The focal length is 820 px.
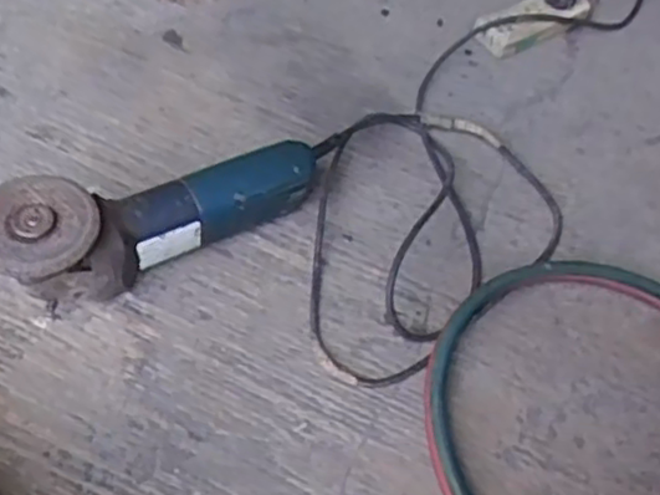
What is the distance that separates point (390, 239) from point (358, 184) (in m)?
0.069

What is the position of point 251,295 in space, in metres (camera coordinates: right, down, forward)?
(-0.068, 0.041, 0.704)

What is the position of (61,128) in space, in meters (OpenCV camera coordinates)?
(-0.262, -0.116, 0.793)

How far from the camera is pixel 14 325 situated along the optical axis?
66.6 cm

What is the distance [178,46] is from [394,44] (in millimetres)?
235

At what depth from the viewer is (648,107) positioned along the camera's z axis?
0.888 m

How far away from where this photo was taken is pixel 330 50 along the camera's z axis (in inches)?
35.13

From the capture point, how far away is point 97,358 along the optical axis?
0.656 m

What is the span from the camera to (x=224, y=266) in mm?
722

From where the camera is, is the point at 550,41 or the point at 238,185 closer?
the point at 238,185

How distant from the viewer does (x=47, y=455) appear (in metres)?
0.603

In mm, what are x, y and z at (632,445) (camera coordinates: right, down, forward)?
(240, 158, 657)

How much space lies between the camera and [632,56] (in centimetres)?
91.9

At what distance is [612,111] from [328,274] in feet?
1.247

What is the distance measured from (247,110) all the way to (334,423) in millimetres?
348

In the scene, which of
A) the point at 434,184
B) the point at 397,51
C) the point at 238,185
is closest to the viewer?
the point at 238,185

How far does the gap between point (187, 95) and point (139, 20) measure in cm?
12.6

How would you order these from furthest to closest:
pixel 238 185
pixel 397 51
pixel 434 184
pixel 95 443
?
pixel 397 51 > pixel 434 184 > pixel 238 185 > pixel 95 443

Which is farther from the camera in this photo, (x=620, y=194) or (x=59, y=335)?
(x=620, y=194)

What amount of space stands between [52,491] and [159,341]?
14.2 centimetres

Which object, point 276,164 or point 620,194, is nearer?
point 276,164

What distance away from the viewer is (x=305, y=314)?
0.697m

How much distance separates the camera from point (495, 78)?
910 millimetres
